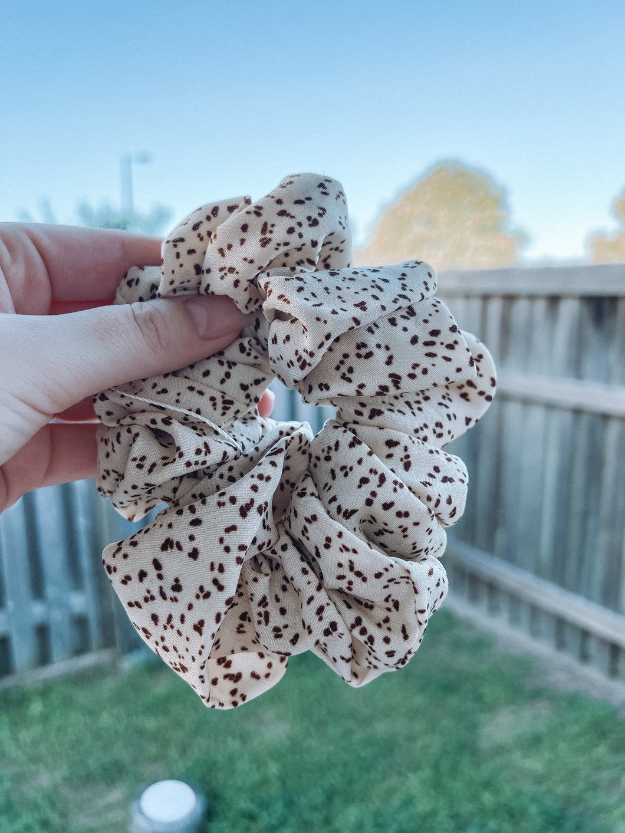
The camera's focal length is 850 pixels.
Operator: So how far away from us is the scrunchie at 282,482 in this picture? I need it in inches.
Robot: 9.1 in
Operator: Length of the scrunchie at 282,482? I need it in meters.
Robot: 0.133 m
